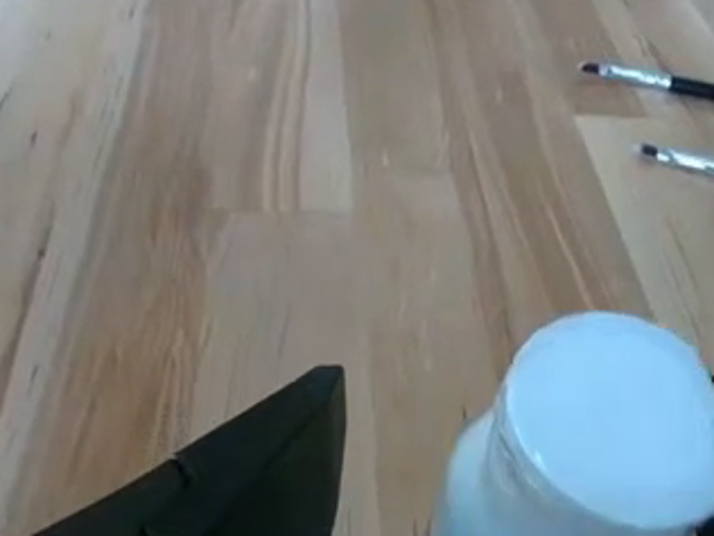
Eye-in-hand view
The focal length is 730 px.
I want to know how far the surface at (233, 98) is from the camera.
269 mm
I want to know how far the surface at (604, 478) is from the camera.
71 mm
I want to know how far the surface at (516, 50) is from the camera.
306 mm
I want to know how far the surface at (660, 123) is from the camera.
280 mm
I want to know how far the surface at (46, 100) is from the camera.
261 mm
I want to know how far the surface at (46, 227) is from the camera.
223 mm
Checking: how far is the surface at (143, 335) from my camera right now?
199 mm
